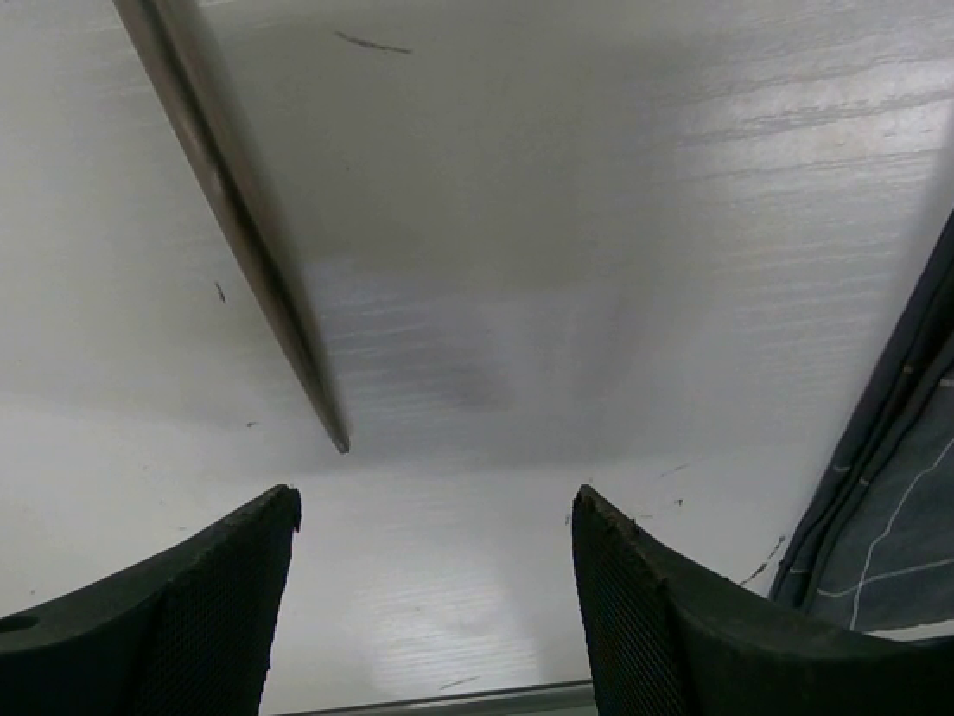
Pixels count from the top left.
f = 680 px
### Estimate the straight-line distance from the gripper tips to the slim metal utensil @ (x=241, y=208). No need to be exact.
7 cm, roughly.

